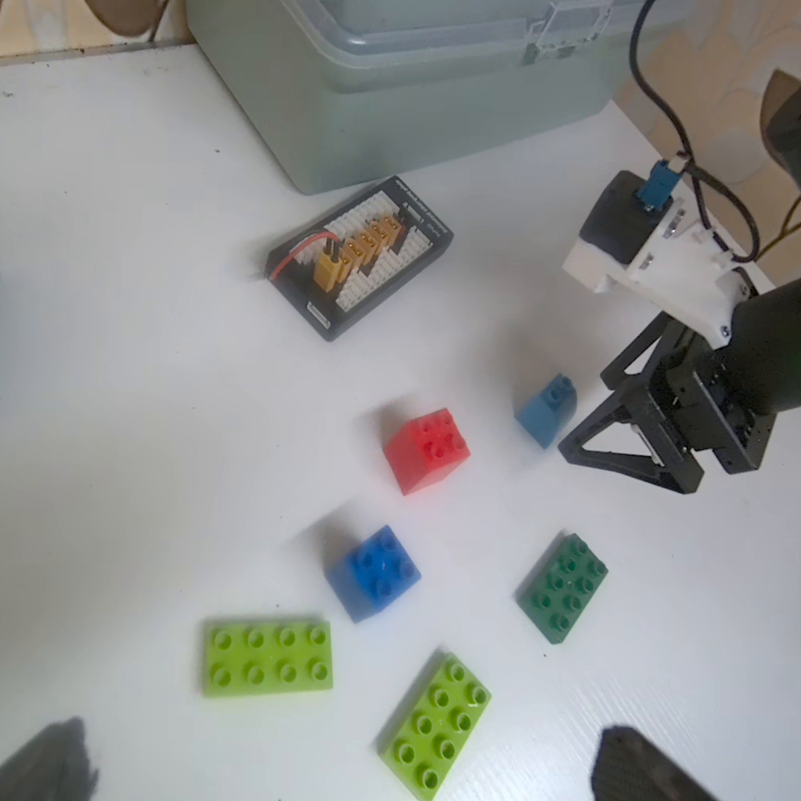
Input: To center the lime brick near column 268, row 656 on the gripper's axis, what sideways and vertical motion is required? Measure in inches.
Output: left by 1.4 inches and down by 4.5 inches
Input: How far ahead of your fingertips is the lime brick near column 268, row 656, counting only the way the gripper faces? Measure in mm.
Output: roughly 129 millimetres
